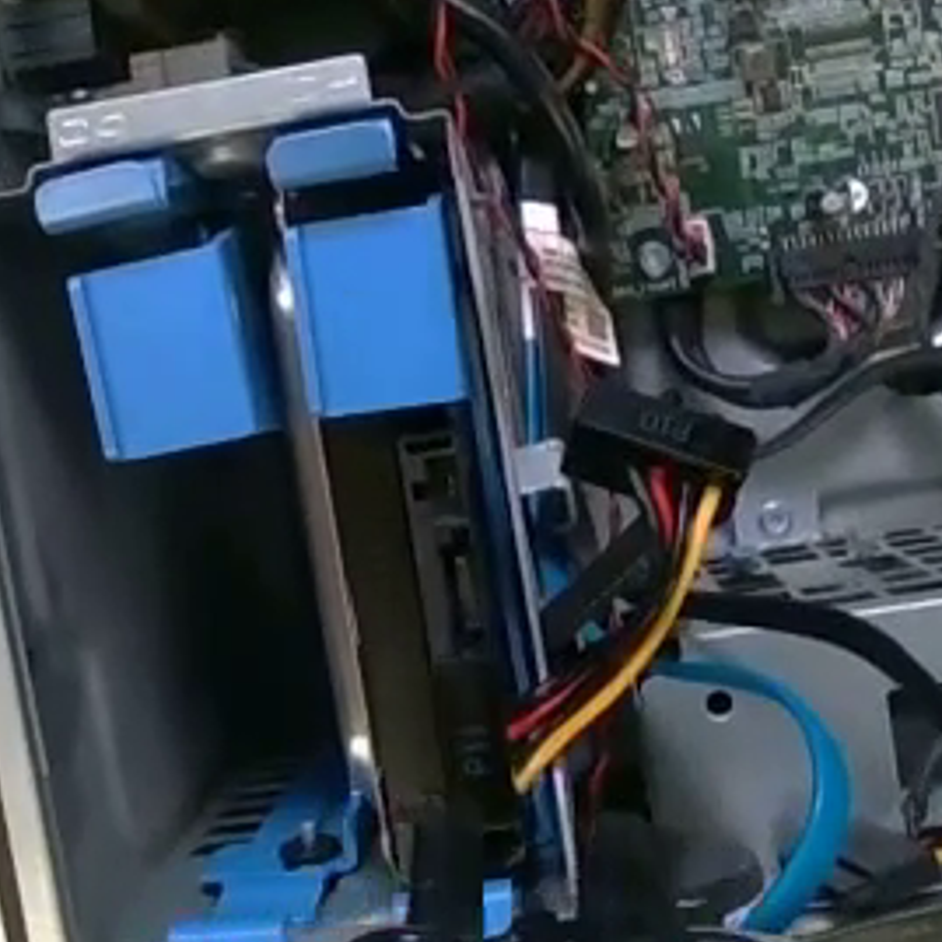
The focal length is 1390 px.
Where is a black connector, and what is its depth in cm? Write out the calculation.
Pixel: (625, 432)
Endpoints: (577, 423), (742, 482)
Apparent size = sqrt((742 - 577)^2 + (482 - 423)^2) = 175 px
Real size ≈ 2.3 cm
Depth = focal length * real size / apparent size = 1390 * 2.3 / 175 = 18.3 cm
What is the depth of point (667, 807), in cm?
24.7
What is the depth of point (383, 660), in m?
0.196
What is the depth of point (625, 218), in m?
0.319
